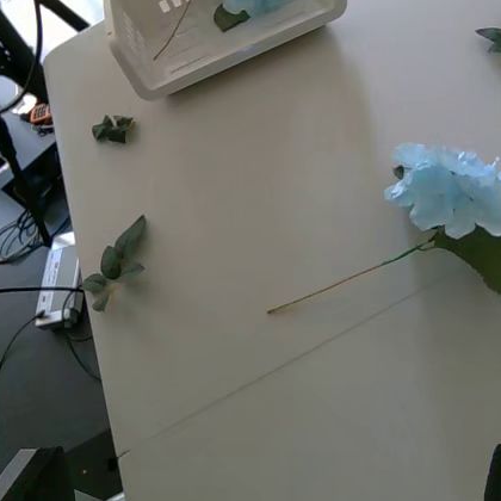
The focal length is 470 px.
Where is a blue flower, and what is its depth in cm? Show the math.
Pixel: (456, 192)
Edges: (451, 237), (470, 153)
Size in the image = sqrt((470 - 451)^2 + (237 - 153)^2) = 86 px
Real size: about 8.6 cm
Depth = focal length * real size / size in the image = 470 * 8.6 / 86 = 47.0 cm
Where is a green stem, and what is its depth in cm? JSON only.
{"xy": [420, 247], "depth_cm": 50.8}
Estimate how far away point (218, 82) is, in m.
0.77
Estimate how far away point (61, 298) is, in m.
1.59
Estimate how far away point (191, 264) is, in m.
0.59
